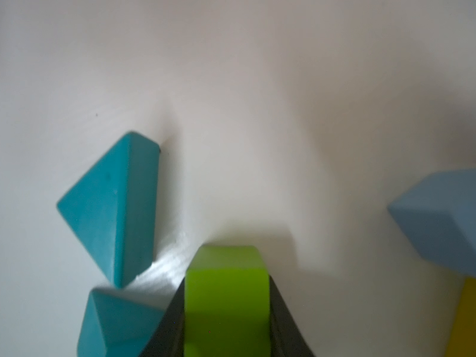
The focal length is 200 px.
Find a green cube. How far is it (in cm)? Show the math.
Location: (226, 296)
Edge pixels: (184, 301), (269, 301)
Size in the image = 269 - 184 = 85 px
Physical size ~ 3.1 cm
Distance from the camera = focal length * physical size / size in the image = 200 * 3.1 / 85 = 7.3 cm
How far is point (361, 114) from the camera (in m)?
0.102
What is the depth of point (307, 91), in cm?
10.3
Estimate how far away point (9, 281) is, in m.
0.099
